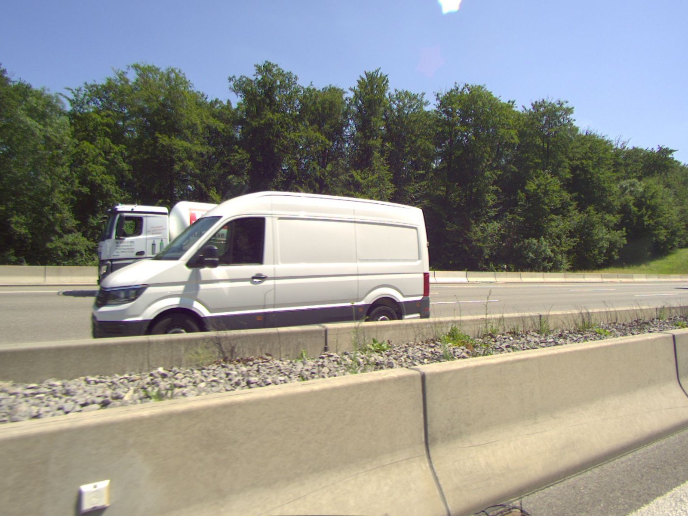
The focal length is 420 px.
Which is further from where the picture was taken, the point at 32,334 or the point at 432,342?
the point at 32,334

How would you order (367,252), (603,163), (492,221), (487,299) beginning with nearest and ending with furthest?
(367,252)
(487,299)
(492,221)
(603,163)

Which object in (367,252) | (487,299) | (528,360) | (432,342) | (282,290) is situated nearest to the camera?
(528,360)

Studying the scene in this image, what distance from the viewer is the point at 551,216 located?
6919 cm

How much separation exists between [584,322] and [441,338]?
3026 millimetres

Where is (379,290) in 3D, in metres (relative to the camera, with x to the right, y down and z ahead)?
(0.63, 0.56, 7.70)

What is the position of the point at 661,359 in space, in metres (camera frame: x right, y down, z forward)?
(3.21, 0.99, 4.47)

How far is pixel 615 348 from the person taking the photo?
398 cm

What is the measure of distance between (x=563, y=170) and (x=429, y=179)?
21.2 metres

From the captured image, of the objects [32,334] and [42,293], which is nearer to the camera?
[32,334]

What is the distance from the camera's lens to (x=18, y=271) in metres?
18.0

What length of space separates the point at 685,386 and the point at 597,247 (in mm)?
73745

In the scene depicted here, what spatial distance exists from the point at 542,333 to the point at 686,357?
1425mm

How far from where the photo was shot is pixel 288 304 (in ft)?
21.9

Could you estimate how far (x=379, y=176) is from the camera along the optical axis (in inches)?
2536

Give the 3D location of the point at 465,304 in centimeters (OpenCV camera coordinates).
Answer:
(257, 95, 913)

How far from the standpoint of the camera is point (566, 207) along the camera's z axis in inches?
3107

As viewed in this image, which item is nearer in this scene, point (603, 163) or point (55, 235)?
point (55, 235)

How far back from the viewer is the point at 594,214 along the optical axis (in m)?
67.9

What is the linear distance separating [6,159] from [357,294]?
49.4 meters

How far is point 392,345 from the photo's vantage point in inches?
173

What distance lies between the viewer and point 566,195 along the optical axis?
7066 cm

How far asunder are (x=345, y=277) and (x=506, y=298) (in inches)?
491
